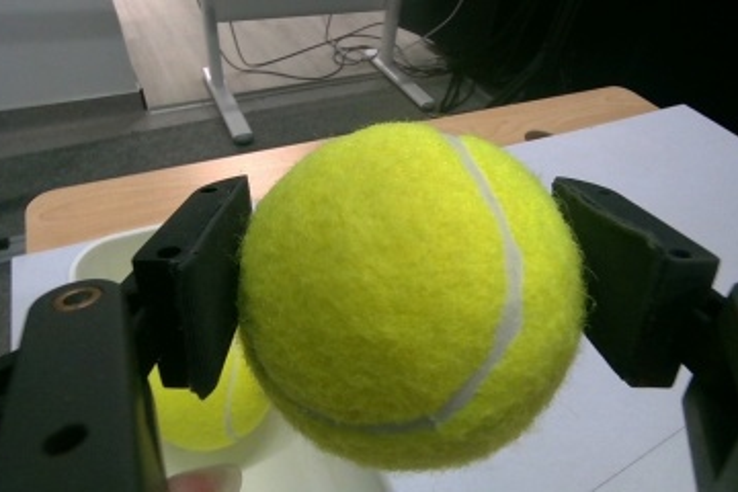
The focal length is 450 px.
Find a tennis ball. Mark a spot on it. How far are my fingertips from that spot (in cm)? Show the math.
Where the fingertips would meet: pixel (390, 226), depth: about 10.8 cm
Tennis ball: pixel (411, 294), depth: about 7.1 cm
Ahead = object depth - fingertip depth = 7.1 - 10.8 = -3.7 cm
Right of the fingertips: about 0.2 cm
Down from the fingertips: about 1.2 cm
Distance = sqrt(ahead^2 + right^2 + down^2) = sqrt((-3.7)^2 + 0.2^2 + 1.2^2) = 3.9 cm
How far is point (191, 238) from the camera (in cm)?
8.1
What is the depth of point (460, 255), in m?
0.072
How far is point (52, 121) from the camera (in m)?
1.559
